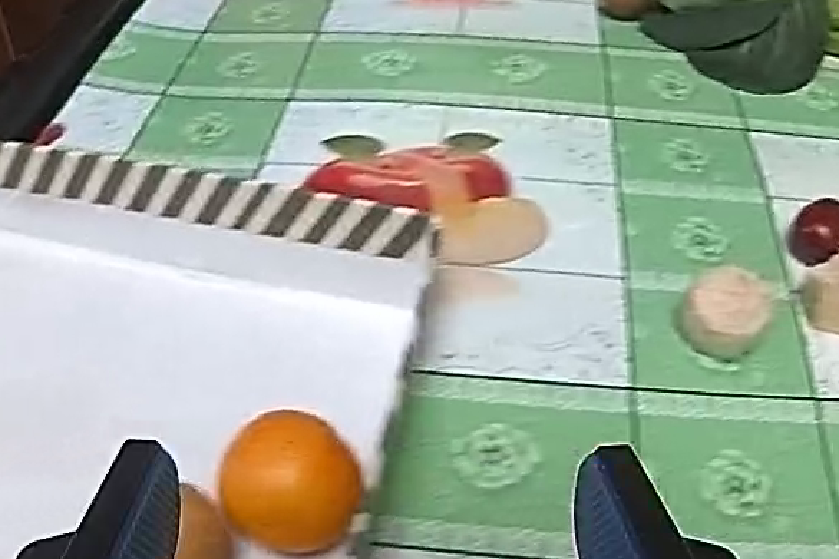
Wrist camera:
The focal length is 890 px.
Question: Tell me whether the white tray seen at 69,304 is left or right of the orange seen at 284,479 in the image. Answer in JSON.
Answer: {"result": "left"}

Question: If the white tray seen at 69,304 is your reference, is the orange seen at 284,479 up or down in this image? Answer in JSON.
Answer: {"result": "down"}

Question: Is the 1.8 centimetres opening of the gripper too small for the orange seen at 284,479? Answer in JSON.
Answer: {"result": true}

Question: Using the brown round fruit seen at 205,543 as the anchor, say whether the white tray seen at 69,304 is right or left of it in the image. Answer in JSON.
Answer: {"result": "left"}

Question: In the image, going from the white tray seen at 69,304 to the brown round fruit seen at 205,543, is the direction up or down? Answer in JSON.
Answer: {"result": "down"}

